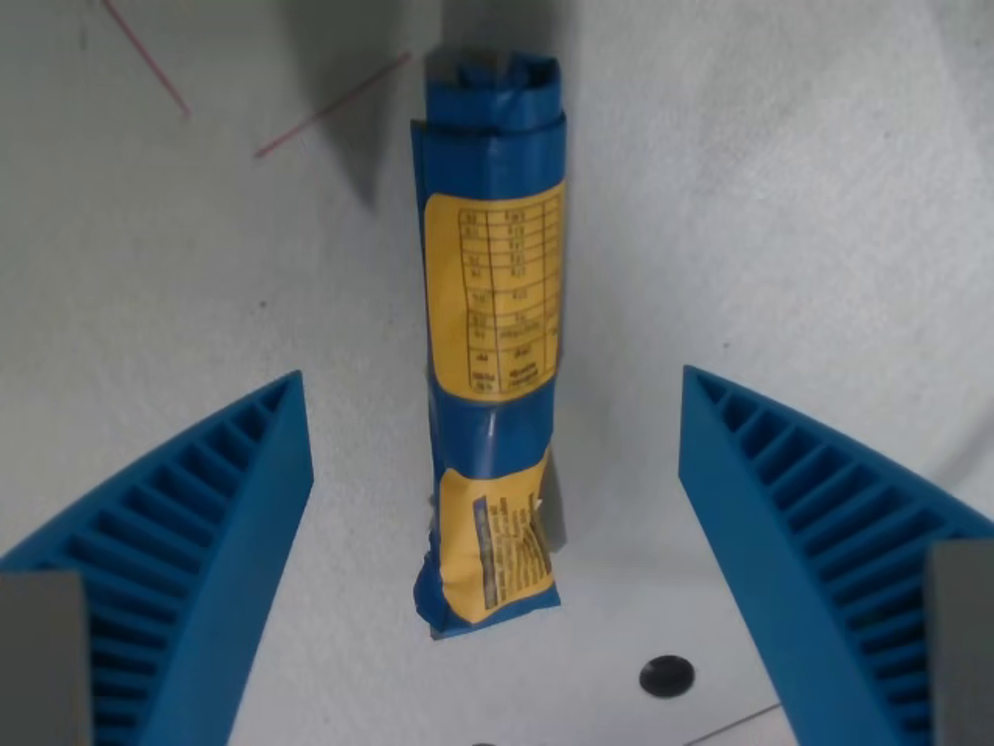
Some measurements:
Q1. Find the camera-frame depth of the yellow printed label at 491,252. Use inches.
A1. roughly 8.1 inches

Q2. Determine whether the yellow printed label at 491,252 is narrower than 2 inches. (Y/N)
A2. Y

